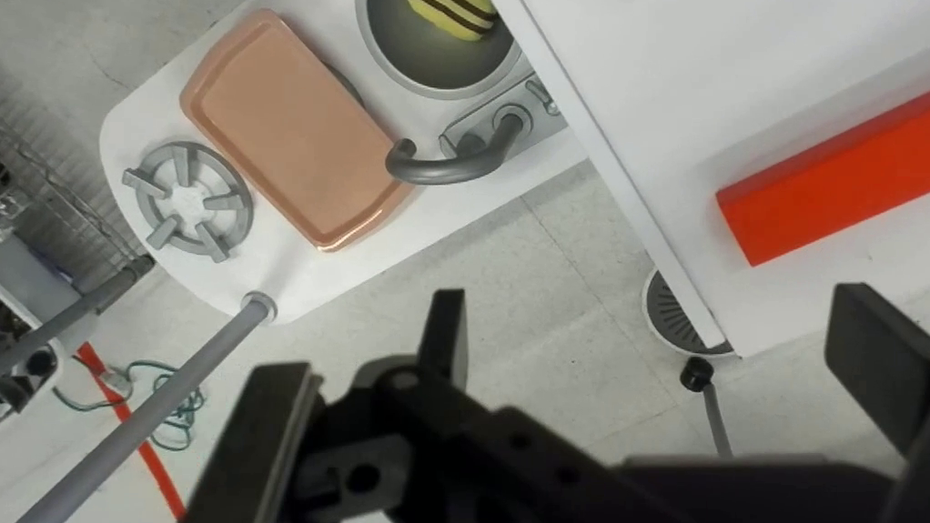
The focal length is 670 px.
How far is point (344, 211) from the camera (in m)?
0.685
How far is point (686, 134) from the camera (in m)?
0.248
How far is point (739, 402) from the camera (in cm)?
126.2
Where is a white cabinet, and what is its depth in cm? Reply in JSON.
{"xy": [813, 23], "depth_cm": 22.4}
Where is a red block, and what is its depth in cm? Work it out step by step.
Position in the image: (867, 173)
Endpoints: (848, 130), (884, 212)
Apparent span = √((884 − 848)² + (212 − 130)²) = 90 px
True span ≈ 3.1 cm
Distance from the camera = focal length × true span ÷ apparent span = 670 × 3.1 ÷ 90 = 23.1 cm
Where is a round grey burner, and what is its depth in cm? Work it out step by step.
Position in the image: (224, 202)
Endpoints: (167, 142), (218, 262)
Apparent span = √((218 − 167)² + (262 − 142)²) = 130 px
True span ≈ 13.7 cm
Distance from the camera = focal length × true span ÷ apparent span = 670 × 13.7 ÷ 130 = 70.6 cm
